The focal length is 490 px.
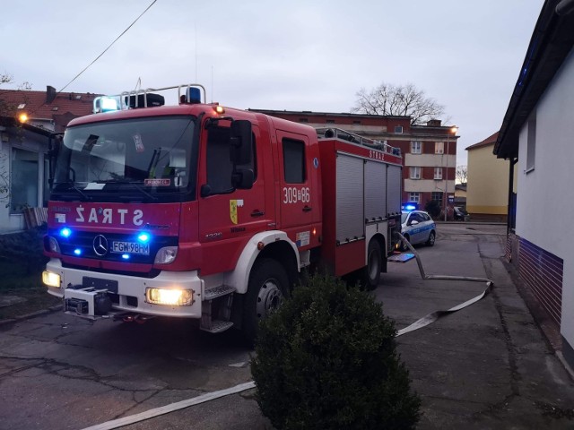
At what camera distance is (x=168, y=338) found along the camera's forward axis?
6.27m

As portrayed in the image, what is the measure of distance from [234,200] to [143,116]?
1335 mm

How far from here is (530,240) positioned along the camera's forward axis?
9.26 metres

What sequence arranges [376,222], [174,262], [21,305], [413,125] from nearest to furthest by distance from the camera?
[174,262] < [21,305] < [376,222] < [413,125]

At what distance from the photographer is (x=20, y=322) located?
274 inches

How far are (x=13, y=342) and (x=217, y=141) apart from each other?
370cm

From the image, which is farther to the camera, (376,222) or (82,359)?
(376,222)

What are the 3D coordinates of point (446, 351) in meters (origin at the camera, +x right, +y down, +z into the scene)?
(1.93, 1.66, 5.88)

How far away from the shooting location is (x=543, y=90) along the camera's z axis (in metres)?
8.16

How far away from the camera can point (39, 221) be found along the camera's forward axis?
12.4 m

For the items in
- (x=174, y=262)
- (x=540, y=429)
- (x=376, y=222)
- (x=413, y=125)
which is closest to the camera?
(x=540, y=429)

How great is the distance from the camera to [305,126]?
23.8ft

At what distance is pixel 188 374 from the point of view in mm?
5051

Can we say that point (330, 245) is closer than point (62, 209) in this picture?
No

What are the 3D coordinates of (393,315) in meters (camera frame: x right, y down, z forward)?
(1.71, 1.62, 7.80)

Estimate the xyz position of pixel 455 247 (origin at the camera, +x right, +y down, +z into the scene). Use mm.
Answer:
(7228, 1407, 20859)

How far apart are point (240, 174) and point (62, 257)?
2.32m

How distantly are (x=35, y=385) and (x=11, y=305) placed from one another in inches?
139

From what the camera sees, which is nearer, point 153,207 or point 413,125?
point 153,207

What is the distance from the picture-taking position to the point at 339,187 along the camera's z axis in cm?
785

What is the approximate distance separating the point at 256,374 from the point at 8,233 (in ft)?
32.9

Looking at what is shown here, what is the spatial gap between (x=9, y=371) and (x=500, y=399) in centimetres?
491

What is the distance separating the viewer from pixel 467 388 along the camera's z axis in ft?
15.4
